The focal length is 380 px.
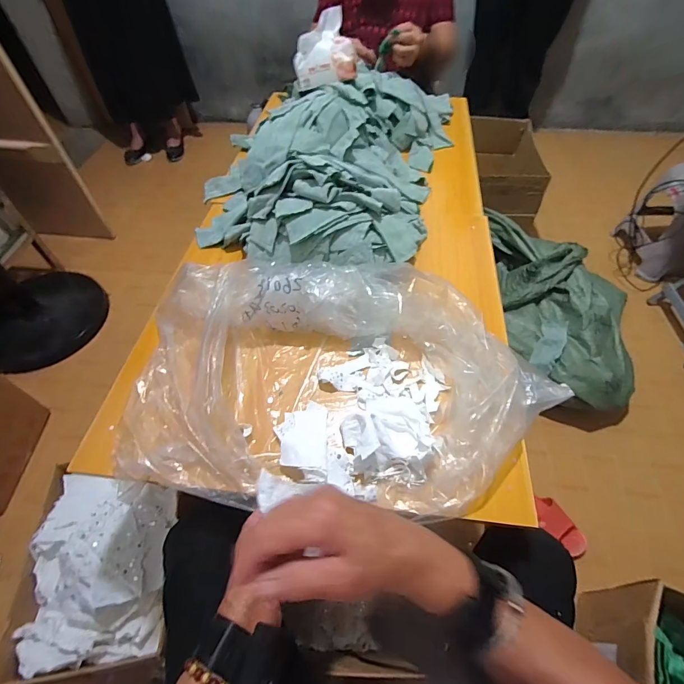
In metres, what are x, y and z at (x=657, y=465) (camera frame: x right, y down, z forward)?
(0.791, 0.309, 0.952)

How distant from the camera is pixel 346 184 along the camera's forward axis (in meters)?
0.66

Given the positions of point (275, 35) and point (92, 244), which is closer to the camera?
point (92, 244)

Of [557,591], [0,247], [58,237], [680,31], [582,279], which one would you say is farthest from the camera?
[680,31]

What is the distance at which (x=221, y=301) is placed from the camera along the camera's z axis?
1.746ft

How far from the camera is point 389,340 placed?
613 millimetres

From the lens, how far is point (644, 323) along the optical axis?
1.18m

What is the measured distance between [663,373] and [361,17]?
1.36m

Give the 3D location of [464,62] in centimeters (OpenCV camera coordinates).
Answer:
(49.5, -112.9, 153.7)

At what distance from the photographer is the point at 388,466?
479 millimetres

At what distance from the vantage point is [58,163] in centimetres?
117.0

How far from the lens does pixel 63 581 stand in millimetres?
622

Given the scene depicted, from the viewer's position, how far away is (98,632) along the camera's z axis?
23.96 inches

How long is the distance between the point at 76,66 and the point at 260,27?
791 mm

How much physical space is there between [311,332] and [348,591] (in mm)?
415

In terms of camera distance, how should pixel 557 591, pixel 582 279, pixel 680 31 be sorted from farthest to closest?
1. pixel 680 31
2. pixel 582 279
3. pixel 557 591

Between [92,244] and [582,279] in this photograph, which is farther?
[92,244]

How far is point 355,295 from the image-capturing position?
567mm

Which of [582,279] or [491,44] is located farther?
[491,44]

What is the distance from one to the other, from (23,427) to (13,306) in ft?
1.44

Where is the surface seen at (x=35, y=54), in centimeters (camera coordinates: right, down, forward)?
(-129.5, -121.7, 160.8)

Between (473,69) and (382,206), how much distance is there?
1.35 m

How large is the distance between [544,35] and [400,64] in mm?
828
